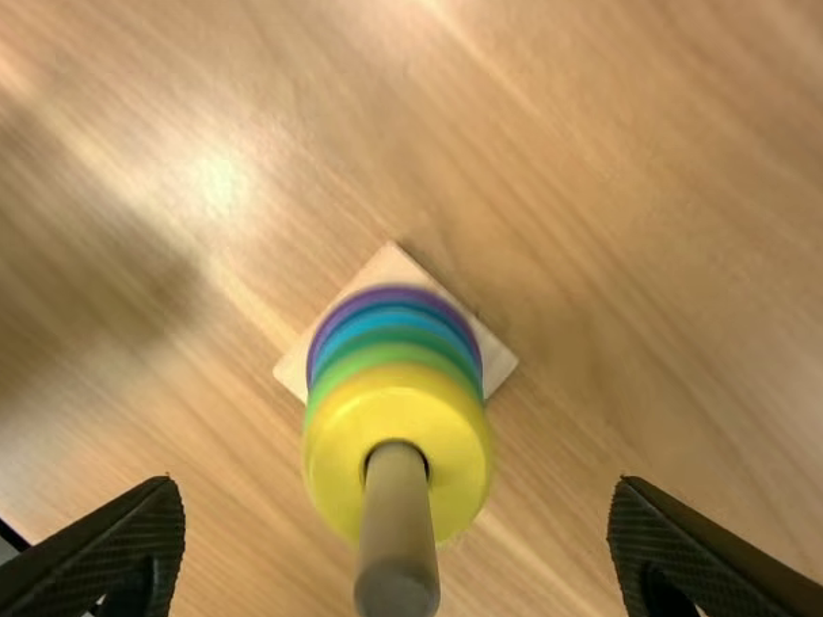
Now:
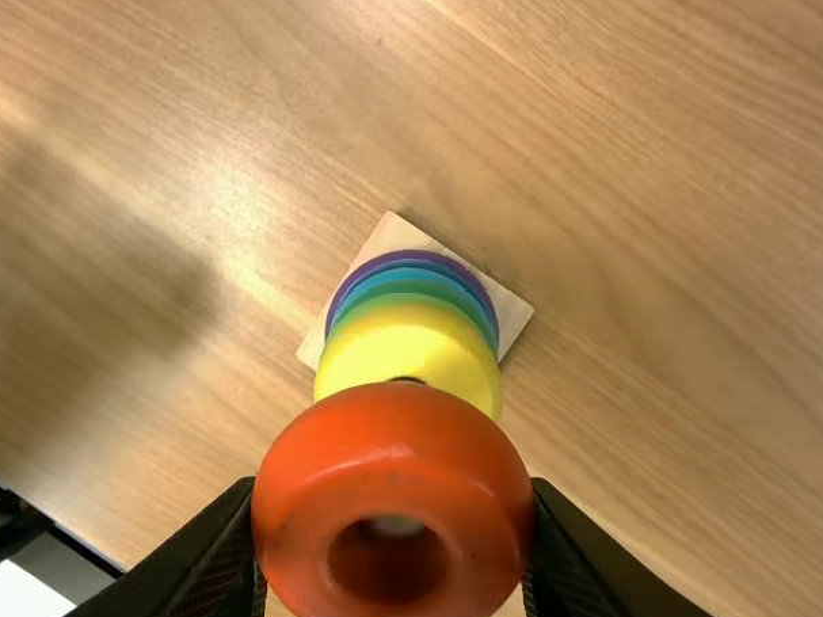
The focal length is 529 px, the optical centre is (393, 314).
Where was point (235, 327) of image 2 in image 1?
[212, 333]
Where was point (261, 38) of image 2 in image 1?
[284, 44]
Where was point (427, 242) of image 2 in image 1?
[425, 280]
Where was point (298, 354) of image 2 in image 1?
[275, 372]
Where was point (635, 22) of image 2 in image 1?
[657, 95]
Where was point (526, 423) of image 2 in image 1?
[493, 470]
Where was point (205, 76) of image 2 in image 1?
[220, 73]
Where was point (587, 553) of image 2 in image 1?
on the gripper
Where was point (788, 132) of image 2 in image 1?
[783, 225]
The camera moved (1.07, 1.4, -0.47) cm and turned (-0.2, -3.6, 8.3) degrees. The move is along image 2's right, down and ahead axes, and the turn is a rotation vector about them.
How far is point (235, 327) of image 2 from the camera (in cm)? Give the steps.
In image 1: (212, 333)
Lens distortion: small
Corrected for the turn = (212, 333) rotated by (0.2, 3.6, -8.3) degrees = (253, 354)
Parallax in y = 354 − 327 = 27 px
Pixels from centre = 354 − 314 = 40 px
Depth = (focal length × move down − pixels from centre × move ahead) ÷ parallax = (529 × 1.4 − 40 × (-0.47)) ÷ 27 = (740.6 − (-18.8)) ÷ 27 = 759.4 ÷ 27 = 28.1 cm
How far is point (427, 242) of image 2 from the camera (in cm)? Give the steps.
In image 1: (425, 280)
Lens distortion: small
Corrected for the turn = (425, 280) rotated by (0.2, 3.6, -8.3) degrees = (453, 271)
Parallax in y = 271 − 242 = 29 px
Pixels from centre = 271 − 314 = -43 px
Depth = (focal length × move down − pixels from centre × move ahead) ÷ parallax = (529 × 1.4 − (-43) × (-0.47)) ÷ 29 = (740.6 − 20.21) ÷ 29 = 720.39 ÷ 29 = 24.8 cm
